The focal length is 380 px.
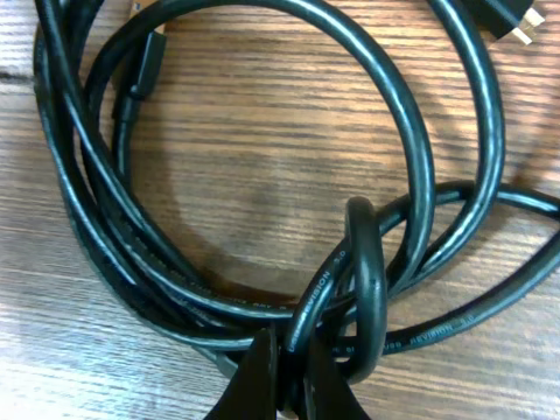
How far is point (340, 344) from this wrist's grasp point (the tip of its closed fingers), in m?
0.014

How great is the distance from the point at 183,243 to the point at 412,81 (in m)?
0.085

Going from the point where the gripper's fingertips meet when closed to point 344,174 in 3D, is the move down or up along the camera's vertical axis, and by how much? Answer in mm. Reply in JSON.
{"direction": "up", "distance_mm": 45}

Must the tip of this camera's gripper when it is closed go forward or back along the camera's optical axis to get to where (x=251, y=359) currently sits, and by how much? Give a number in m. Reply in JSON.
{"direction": "back", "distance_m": 0.020}

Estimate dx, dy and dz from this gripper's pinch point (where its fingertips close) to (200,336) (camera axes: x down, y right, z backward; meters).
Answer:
(0.001, -0.025, -0.012)

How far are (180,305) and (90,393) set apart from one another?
56 mm

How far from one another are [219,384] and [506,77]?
4.92 inches

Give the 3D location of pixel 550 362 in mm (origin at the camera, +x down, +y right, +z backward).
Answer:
(42, 75, -102)

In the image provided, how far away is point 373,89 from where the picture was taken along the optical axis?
0.108m

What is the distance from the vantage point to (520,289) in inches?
3.54

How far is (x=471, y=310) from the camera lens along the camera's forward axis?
93 millimetres

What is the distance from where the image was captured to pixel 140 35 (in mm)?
110

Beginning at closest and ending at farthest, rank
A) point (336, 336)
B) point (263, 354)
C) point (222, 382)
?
1. point (263, 354)
2. point (336, 336)
3. point (222, 382)

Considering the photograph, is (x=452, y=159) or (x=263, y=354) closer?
(x=263, y=354)

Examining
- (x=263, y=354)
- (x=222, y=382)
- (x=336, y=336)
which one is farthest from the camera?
(x=222, y=382)

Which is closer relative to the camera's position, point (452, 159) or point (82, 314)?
point (452, 159)

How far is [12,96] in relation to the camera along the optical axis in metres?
0.133

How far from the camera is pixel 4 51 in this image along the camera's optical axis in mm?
132

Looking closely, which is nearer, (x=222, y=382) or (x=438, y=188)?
(x=438, y=188)

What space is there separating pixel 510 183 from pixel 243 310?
8.1 cm

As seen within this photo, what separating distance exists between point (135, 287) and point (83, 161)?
1.61 inches

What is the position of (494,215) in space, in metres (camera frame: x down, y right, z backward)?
(0.001, 0.060, -0.103)

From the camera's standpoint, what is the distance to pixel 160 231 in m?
0.112

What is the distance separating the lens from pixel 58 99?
11.2 cm

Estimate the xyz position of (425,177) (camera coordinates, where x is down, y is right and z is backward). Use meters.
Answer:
(-0.007, 0.033, -0.086)

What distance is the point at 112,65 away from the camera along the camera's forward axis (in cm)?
11.3

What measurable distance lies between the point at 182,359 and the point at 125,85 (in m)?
0.089
